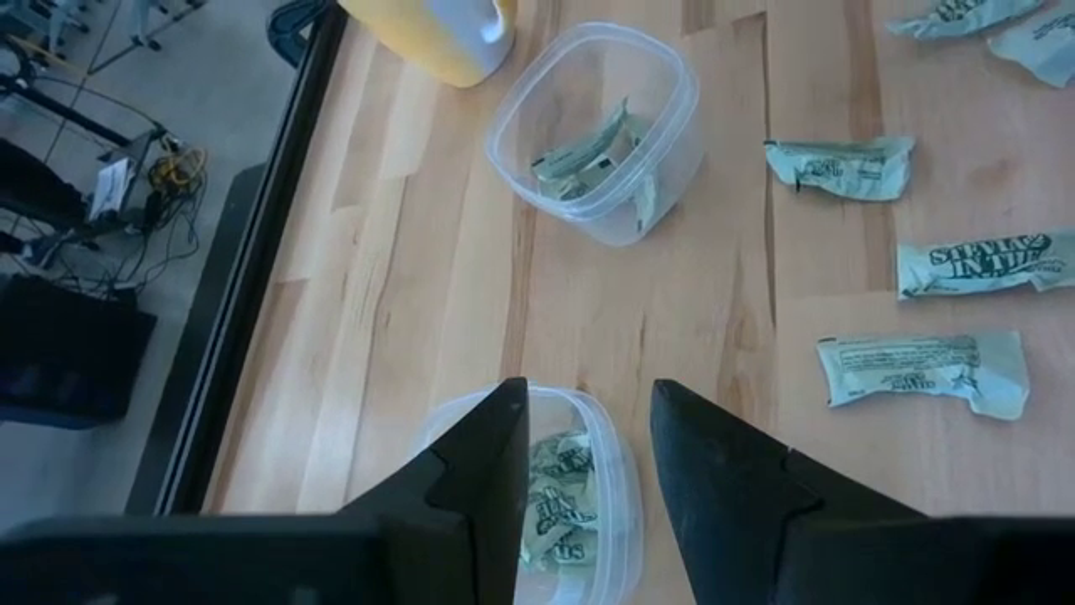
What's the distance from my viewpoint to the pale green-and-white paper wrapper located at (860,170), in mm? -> 211mm
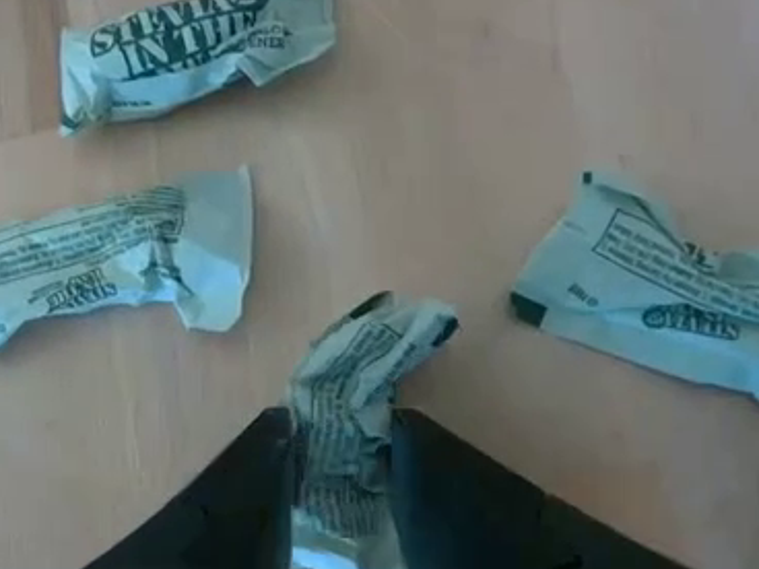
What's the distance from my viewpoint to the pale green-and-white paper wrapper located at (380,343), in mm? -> 100mm
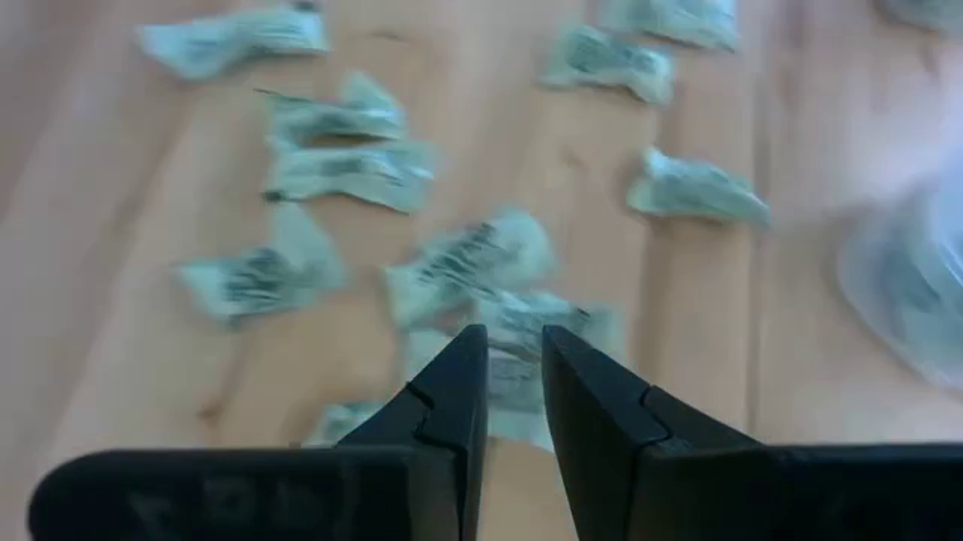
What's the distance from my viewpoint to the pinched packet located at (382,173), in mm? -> 171mm
